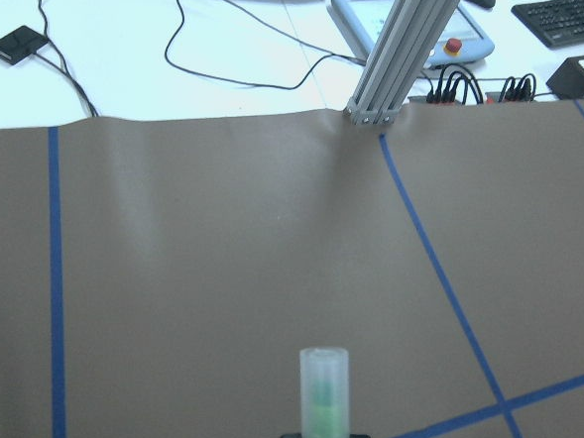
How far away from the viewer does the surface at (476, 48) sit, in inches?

Roughly 36.4 inches

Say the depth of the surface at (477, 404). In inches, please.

Roughly 18.0 inches

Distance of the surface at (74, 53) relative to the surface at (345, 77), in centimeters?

Roughly 45.8 centimeters

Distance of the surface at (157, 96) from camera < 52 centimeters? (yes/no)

No

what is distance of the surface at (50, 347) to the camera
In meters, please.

Roughly 0.400 meters

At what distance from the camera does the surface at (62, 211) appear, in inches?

Roughly 18.4 inches

